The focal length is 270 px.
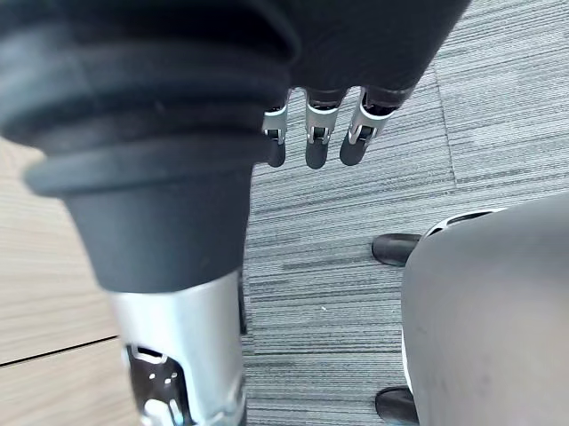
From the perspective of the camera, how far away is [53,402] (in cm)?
32.9

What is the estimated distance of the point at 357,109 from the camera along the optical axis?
0.14 metres

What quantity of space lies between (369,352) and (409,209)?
308 mm

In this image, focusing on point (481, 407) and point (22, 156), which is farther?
point (22, 156)

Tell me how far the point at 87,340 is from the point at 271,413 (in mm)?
423

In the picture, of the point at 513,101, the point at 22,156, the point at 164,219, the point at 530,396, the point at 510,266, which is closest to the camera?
the point at 164,219

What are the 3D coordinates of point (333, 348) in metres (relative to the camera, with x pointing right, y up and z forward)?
(0.122, -0.269, 0.574)

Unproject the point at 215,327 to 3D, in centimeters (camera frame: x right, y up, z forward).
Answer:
(-1.4, -2.4, 6.0)

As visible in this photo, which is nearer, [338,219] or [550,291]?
[550,291]

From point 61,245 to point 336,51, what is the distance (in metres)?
0.44

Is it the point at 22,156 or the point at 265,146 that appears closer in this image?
the point at 265,146

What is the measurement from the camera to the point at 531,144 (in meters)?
0.50

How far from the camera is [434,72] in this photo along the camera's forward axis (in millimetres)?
579

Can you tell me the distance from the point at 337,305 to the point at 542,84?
1.974ft

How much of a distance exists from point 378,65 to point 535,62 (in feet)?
2.36

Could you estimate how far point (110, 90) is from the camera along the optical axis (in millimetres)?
42

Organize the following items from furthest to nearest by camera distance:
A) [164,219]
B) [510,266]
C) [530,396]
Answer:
1. [510,266]
2. [530,396]
3. [164,219]

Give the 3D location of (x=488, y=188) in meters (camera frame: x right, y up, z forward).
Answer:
(0.412, 0.068, 0.519)

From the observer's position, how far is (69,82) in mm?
41

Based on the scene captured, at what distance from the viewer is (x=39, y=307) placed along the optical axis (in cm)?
32.9

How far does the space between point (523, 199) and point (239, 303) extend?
2.117 feet

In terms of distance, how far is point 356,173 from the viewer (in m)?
0.61

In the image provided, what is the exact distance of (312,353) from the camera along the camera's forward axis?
58.7 cm
